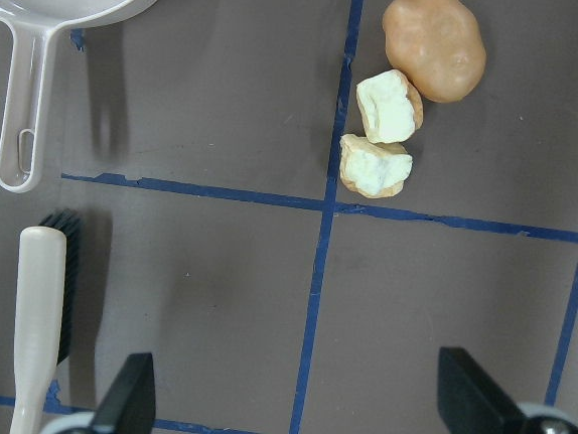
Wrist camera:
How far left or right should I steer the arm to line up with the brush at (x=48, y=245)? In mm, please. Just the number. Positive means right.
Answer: -187
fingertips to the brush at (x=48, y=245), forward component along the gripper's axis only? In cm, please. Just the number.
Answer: 23.1
